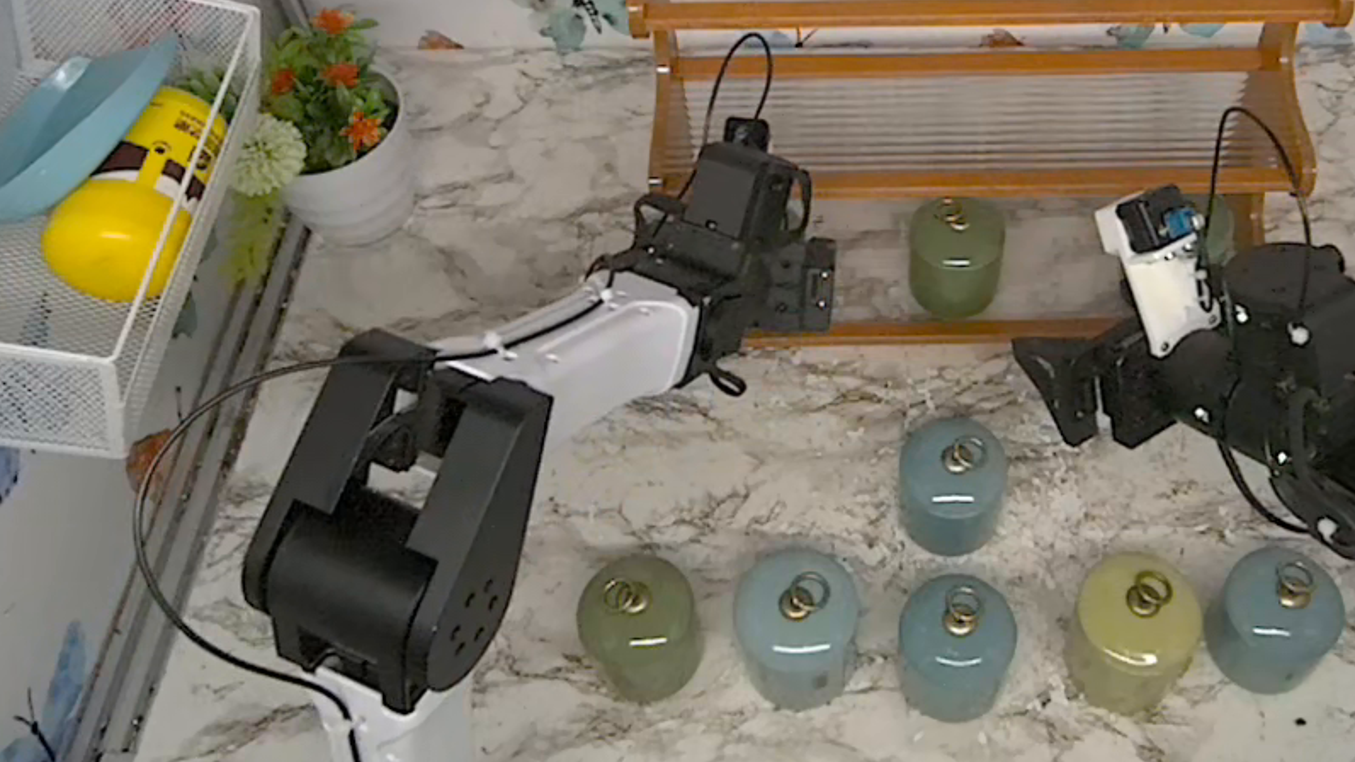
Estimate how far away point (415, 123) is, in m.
1.201
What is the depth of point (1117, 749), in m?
0.845
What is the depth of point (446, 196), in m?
1.143
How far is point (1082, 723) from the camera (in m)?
0.852
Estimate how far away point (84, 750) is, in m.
0.892
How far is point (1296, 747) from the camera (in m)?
0.847
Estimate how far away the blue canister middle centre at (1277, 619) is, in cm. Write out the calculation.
Opposite edges: (1209, 619), (1345, 619)
Physical size ~ 8.6 cm
Apparent size = 1345 - 1209 = 136 px
Focal length ~ 1280 px
Depth = focal length * physical size / apparent size = 1280 * 8.6 / 136 = 80.9 cm
